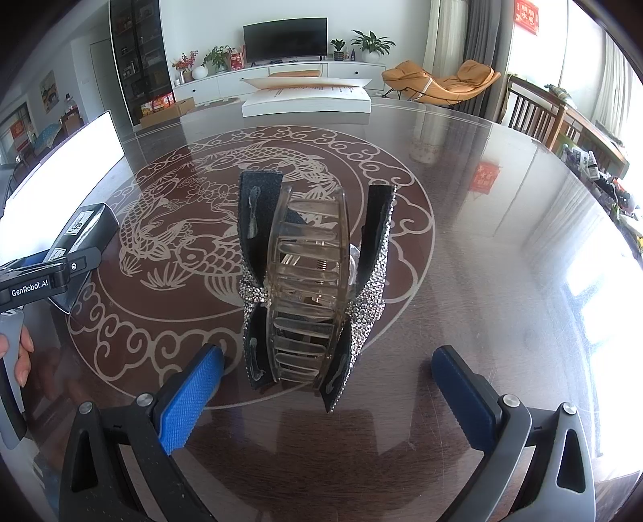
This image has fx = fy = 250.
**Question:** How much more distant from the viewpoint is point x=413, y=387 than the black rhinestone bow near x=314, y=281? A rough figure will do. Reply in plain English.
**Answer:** Point x=413, y=387 is 2 centimetres farther back.

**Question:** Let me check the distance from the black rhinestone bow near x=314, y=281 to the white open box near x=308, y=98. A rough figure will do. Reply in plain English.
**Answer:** About 36 centimetres.

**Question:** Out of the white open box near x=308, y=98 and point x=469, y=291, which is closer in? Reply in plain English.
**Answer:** I'd say point x=469, y=291.

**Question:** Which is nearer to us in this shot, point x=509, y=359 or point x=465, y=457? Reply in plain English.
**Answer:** Point x=465, y=457 is closer.

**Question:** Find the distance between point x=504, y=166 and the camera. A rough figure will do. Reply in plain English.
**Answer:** Maybe 25 centimetres.

